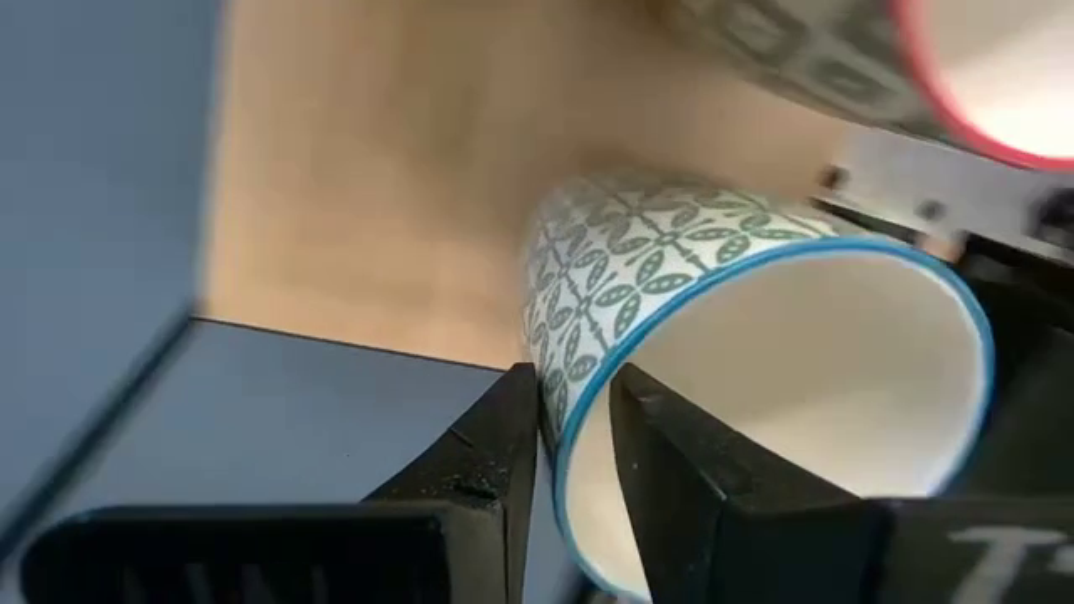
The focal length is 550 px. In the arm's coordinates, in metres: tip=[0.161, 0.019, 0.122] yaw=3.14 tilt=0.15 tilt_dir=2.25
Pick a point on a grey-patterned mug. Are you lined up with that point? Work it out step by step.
Grey-patterned mug: pixel (808, 326)
Where the gripper would land: (542, 232)
Gap right in the picture ≈ 0.051 m
Gap up in the picture ≈ 0.007 m (measured parallel to the ground, though from here the point appears below the landing spot)
Picture right, in the arm's axes = (cos(yaw), sin(yaw)) = (cos(3.14), sin(3.14)) = (-1.000, 0.002)
Picture up, in the arm's axes = (-sin(yaw), cos(yaw)) = (-0.002, -1.000)
Move = gap right · picture right + gap up · picture up = 0.051 · (-1.000, 0.002) + 0.007 · (-0.002, -1.000) = (-0.051, -0.007) m
Goal = tip + move = (0.161, 0.019) + (-0.051, -0.007) = (0.110, 0.012) m
Distance to move = √((-0.051)² + (-0.007)²) = 0.051 m
Lined up (within 0.02 m)? 0.051 ≥ 0.02, so no
